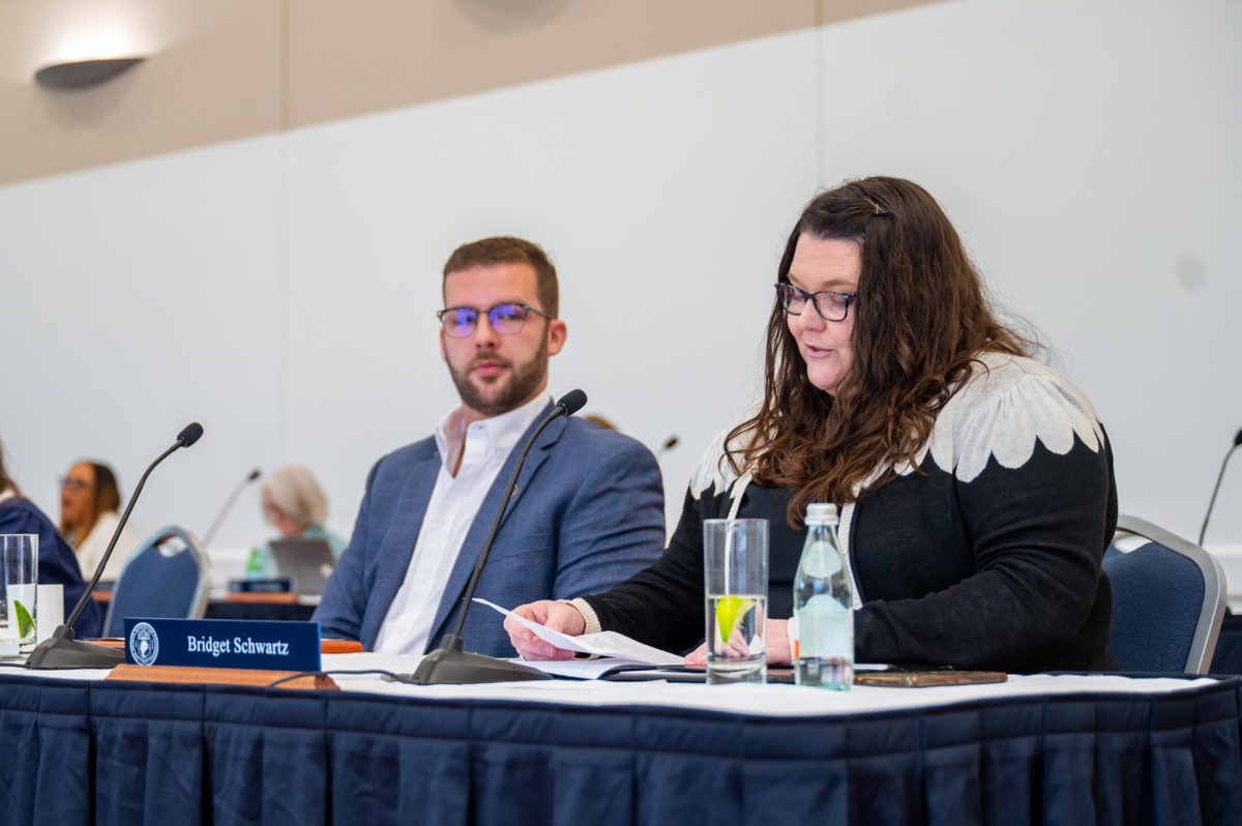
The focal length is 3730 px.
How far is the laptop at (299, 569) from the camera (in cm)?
962.2
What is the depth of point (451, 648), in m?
4.121
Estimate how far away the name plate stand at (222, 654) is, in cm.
416.0
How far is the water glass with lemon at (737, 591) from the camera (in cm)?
401.0
